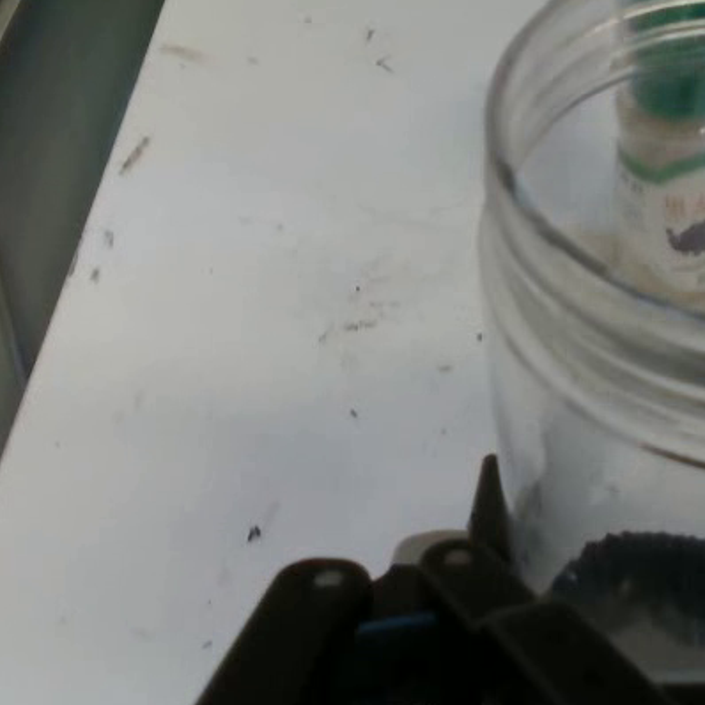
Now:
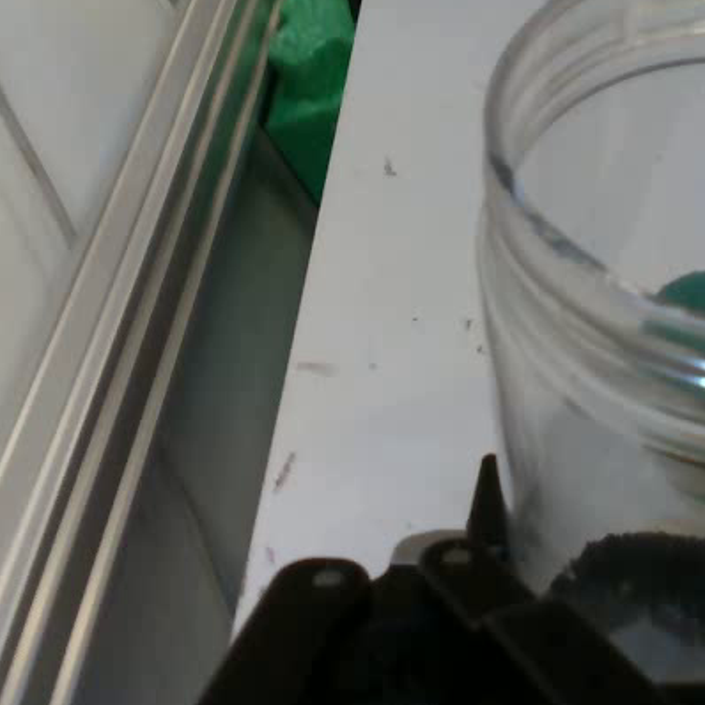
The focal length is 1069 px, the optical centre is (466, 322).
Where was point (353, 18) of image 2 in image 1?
out of view
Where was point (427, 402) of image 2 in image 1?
[313, 109]
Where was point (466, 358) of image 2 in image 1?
[363, 70]
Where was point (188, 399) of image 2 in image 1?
[1, 109]
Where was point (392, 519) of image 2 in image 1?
[260, 220]
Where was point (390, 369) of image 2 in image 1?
[273, 69]
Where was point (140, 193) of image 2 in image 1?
out of view
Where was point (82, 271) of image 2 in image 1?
out of view
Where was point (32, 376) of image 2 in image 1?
out of view
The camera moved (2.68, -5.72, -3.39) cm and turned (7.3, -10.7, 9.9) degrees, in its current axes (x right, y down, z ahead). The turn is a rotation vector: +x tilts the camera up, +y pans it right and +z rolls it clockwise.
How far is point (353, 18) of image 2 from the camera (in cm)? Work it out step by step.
In image 1: out of view, so can't triangulate
Depth ≈ 79.7 cm
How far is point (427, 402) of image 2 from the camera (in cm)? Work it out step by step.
In image 1: (313, 109)
Lens distortion: small
Corrected for the turn = (313, 109) rotated by (-7.3, 10.7, -9.9) degrees = (492, 261)
Parallax in y = 261 − 402 = -141 px
Pixels from centre = 261 − 322 = -61 px
Depth = (focal length × move down − pixels from centre × move ahead) ÷ parallax = (1069 × (-5.72) − (-61) × (-3.39)) ÷ (-141) = (-6114.68 − 206.79) ÷ (-141) = -6321.47 ÷ (-141) = 44.8 cm
